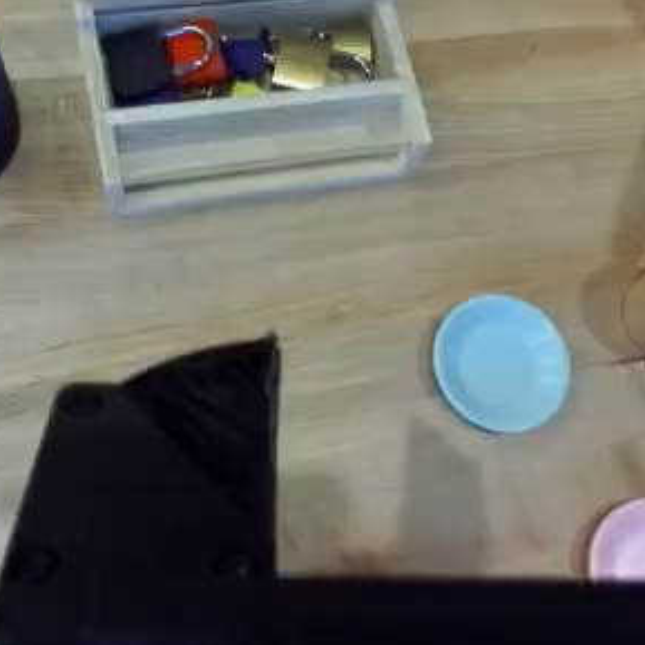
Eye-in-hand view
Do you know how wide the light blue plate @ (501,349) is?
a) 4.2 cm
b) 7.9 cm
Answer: b
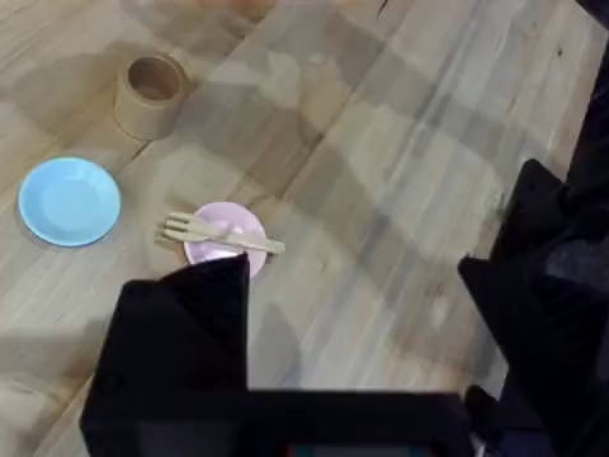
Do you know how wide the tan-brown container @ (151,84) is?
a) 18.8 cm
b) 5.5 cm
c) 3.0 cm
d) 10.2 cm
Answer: b
